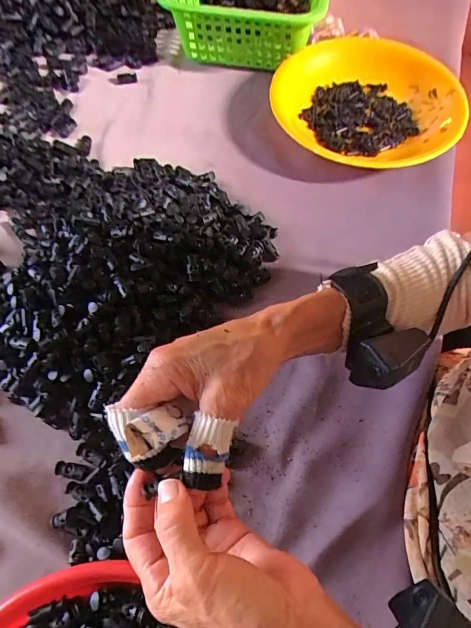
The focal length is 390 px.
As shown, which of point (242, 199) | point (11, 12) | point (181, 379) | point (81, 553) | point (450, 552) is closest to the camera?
point (181, 379)

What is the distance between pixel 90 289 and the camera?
0.395 m

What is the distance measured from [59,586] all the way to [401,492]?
0.944 feet

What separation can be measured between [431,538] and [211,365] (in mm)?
238

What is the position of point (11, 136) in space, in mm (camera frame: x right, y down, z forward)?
(-270, -201, 546)

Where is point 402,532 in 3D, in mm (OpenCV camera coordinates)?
(143, 189, 294)

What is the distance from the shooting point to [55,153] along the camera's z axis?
0.542 meters

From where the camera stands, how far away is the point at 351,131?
1.881 ft

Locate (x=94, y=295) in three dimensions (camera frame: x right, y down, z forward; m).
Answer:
(-0.134, -0.010, 0.393)

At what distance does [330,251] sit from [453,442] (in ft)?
0.854

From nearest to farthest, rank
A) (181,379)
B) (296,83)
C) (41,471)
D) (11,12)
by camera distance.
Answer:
(181,379) < (41,471) < (296,83) < (11,12)

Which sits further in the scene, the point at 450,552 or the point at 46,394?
the point at 46,394

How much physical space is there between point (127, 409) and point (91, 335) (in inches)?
7.31

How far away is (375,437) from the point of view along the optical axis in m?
0.343

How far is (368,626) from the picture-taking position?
26.2 cm

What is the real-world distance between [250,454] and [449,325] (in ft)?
0.693

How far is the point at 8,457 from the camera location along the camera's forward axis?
34.5cm

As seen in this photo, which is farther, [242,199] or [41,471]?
[242,199]

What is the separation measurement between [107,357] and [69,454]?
9.5cm

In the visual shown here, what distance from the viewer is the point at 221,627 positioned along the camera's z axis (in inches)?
6.19

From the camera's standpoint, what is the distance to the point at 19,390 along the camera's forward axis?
14.36 inches

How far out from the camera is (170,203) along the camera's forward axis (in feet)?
1.487
